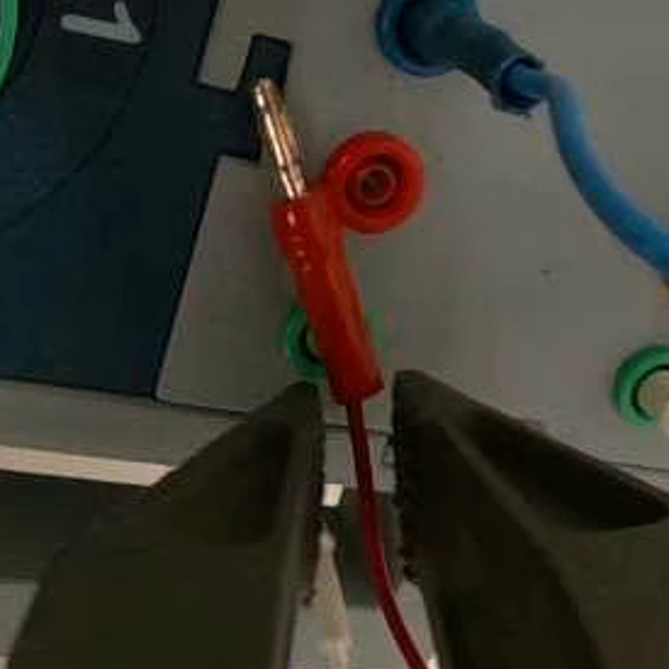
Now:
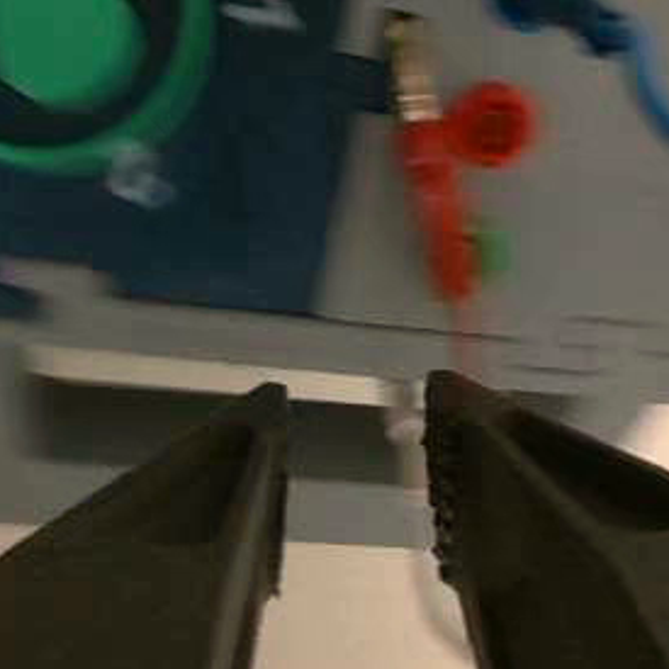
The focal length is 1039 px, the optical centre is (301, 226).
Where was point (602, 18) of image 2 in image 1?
[515, 63]
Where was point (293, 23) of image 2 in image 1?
[143, 42]
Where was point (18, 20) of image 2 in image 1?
out of view
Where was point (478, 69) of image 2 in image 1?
[361, 116]
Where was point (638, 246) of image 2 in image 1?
[535, 333]
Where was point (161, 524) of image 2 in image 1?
on the gripper
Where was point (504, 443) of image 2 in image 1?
on the gripper
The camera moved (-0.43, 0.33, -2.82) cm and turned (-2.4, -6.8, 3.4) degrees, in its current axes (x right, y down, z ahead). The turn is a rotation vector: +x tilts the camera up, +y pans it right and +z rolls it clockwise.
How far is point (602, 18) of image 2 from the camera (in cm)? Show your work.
Match in image 1: (515, 63)
Lens distortion: small
Corrected for the turn = (515, 63) rotated by (2.4, 6.8, -3.4) degrees = (638, -5)
Disparity in x = 638 − 602 = 36 px
Pixels from centre = 638 − 301 = 337 px
Depth = (focal length × move right − pixels from centre × move ahead) / disparity = (1039 × (-0.43) − 337 × (-2.82)) / 36 = (-446.77 − (-950.34)) / 36 = 503.57 / 36 = 14.0 cm
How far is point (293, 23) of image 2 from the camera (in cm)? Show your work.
Match in image 1: (143, 42)
Lens distortion: small
Corrected for the turn = (143, 42) rotated by (2.4, 6.8, -3.4) degrees = (255, 5)
Disparity in x = 255 − 293 = -38 px
Pixels from centre = 255 − 301 = -46 px
Depth = (focal length × move right − pixels from centre × move ahead) / disparity = (1039 × (-0.43) − (-46) × (-2.82)) / (-38) = (-446.77 − 129.72) / (-38) = -576.49 / (-38) = 15.2 cm
